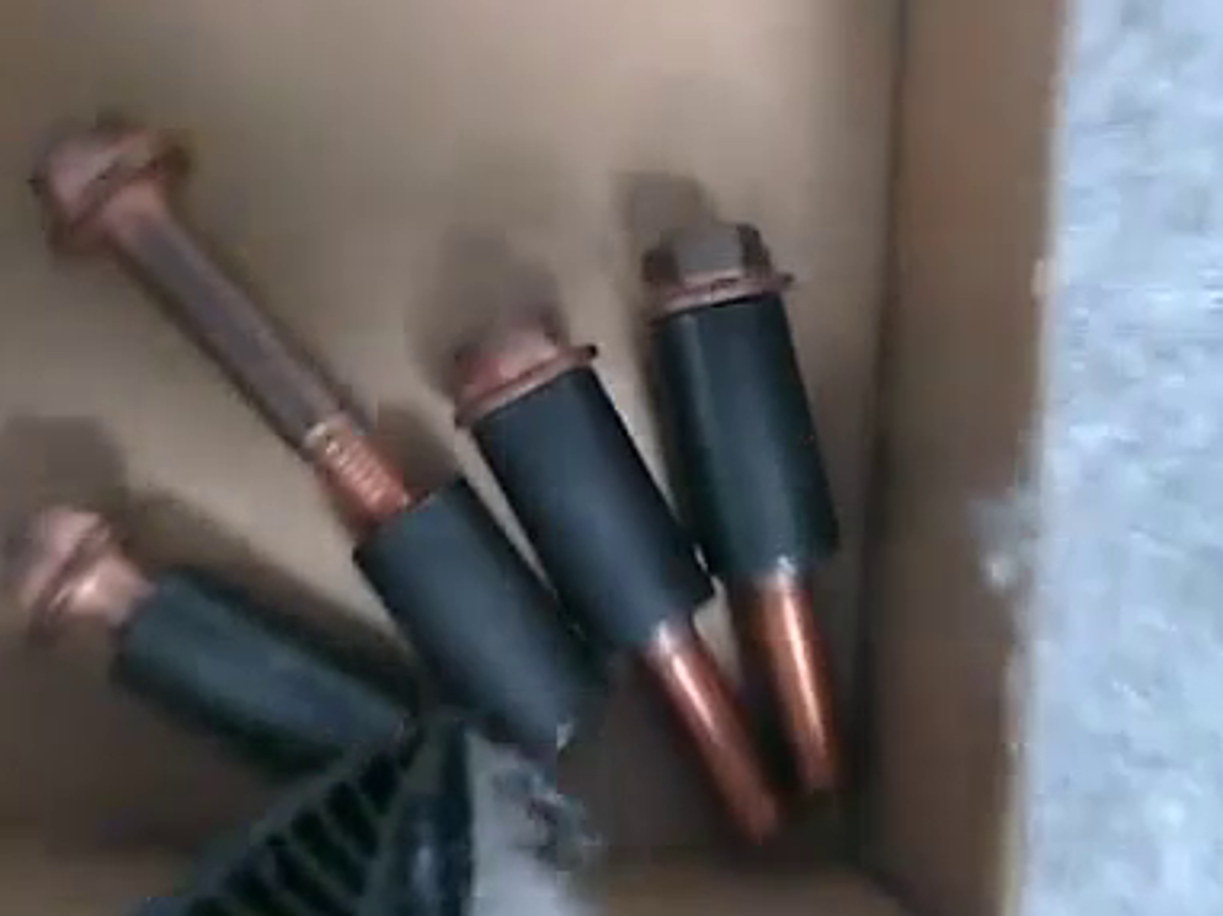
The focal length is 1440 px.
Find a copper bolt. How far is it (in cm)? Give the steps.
Pixel: (68, 574)
Endpoints: (30, 523), (105, 630)
Span in the image = √((105 − 30)² + (630 − 523)²) = 131 px
Physical span ≈ 1.7 cm
Distance = focal length × physical span / span in the image = 1440 × 1.7 / 131 = 18.7 cm
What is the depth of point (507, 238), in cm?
19.6
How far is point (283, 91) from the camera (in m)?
0.194
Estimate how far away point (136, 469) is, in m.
0.191
